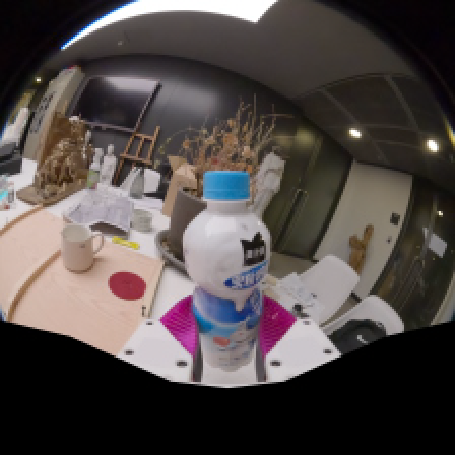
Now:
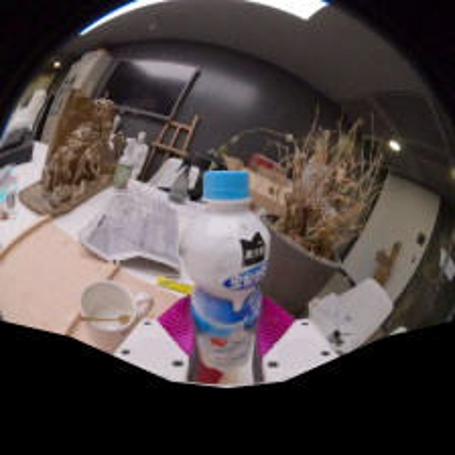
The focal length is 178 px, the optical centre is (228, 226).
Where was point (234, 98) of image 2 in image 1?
[193, 106]
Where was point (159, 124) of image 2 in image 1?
[125, 137]
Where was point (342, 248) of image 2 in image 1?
[312, 238]
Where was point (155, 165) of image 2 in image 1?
[123, 174]
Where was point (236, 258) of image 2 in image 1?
moved
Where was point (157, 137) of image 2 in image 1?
[124, 148]
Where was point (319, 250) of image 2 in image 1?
hidden
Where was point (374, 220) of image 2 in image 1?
[342, 208]
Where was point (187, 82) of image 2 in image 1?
[150, 95]
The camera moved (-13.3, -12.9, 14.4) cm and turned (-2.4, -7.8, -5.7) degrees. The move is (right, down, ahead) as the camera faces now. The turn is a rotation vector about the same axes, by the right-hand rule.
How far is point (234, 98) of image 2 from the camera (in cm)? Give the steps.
In image 1: (193, 106)
Lens distortion: too large to triangulate
Depth ≈ 189.3 cm
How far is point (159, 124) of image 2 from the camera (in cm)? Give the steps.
In image 1: (125, 137)
Lens distortion: too large to triangulate
Depth ≈ 195.9 cm
